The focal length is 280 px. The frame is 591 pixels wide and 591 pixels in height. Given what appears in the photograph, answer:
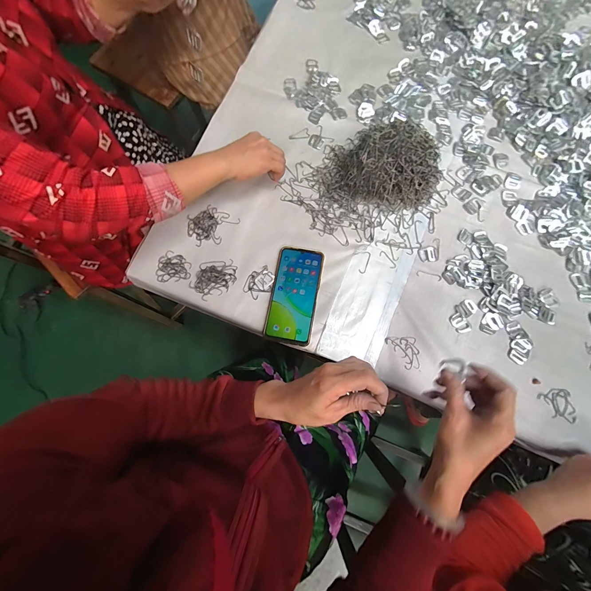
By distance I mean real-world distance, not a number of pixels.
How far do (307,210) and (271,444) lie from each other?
40.3 cm

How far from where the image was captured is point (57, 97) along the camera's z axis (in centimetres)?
41.2

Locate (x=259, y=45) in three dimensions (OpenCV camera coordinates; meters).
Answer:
(-0.080, -0.556, 0.631)

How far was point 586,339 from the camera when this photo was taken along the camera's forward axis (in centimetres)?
47.4

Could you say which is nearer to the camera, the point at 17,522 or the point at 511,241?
the point at 17,522

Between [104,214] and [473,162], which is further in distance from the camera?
[473,162]

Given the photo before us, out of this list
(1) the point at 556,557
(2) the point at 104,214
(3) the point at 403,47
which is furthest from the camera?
(3) the point at 403,47

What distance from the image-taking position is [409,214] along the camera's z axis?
0.526 meters

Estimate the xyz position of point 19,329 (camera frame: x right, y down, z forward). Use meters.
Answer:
(-1.260, 0.155, 1.293)

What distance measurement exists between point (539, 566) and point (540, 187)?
63.1 cm

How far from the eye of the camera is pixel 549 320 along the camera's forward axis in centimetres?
47.9

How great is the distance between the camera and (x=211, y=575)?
0.532ft

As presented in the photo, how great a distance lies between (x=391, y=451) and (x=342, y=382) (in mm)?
859

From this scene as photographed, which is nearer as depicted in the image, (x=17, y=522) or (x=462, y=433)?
(x=17, y=522)

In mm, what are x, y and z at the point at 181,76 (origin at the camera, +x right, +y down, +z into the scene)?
(-304, -585, 756)

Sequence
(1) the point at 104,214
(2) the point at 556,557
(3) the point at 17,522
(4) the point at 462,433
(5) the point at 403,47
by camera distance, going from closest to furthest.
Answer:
(3) the point at 17,522 → (4) the point at 462,433 → (1) the point at 104,214 → (2) the point at 556,557 → (5) the point at 403,47

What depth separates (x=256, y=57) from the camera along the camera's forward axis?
621 mm

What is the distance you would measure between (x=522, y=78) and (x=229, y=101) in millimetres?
594

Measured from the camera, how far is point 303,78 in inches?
23.74

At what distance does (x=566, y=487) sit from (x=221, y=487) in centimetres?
46.5

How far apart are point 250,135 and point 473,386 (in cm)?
48.4

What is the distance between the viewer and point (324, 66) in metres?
0.612

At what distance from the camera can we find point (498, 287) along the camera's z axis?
1.580ft
